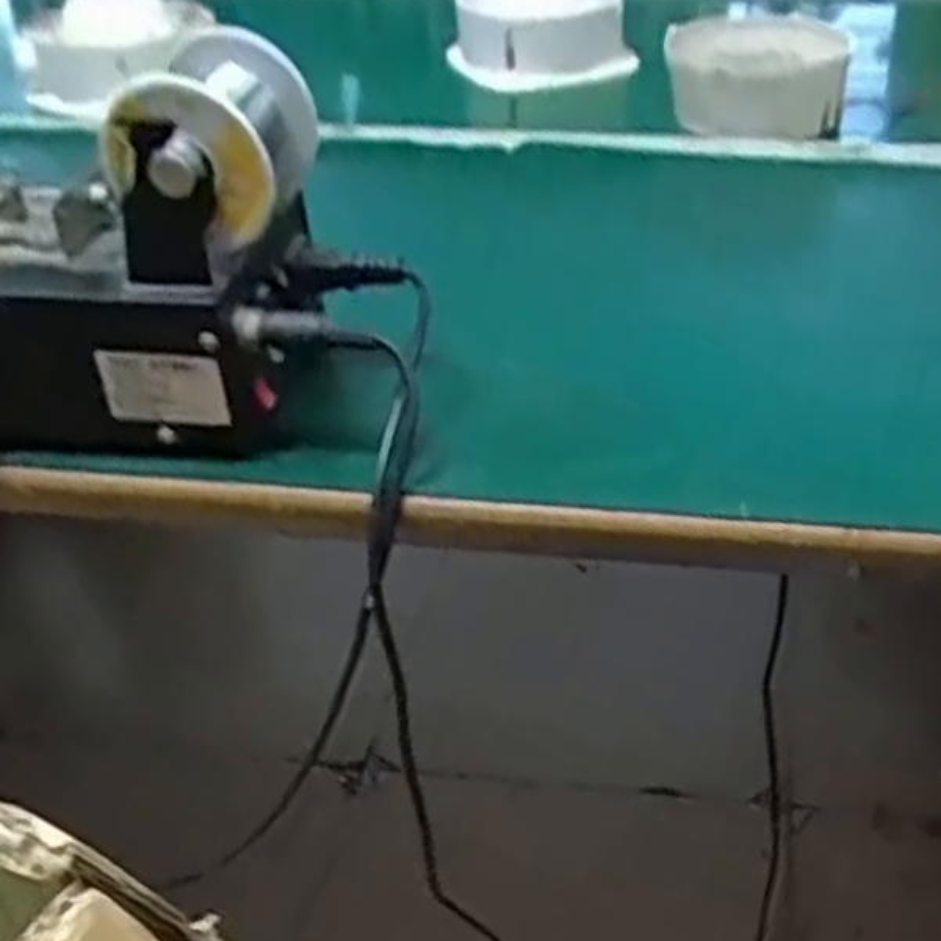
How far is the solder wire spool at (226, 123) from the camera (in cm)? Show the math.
Edge pixels: (208, 27), (120, 202)
Actual size ≈ 7.6 cm
Apparent size = sqrt((208 - 120)^2 + (202 - 27)^2) = 196 px
Focal length ≈ 1150 px
Depth = focal length * actual size / apparent size = 1150 * 7.6 / 196 = 44.6 cm
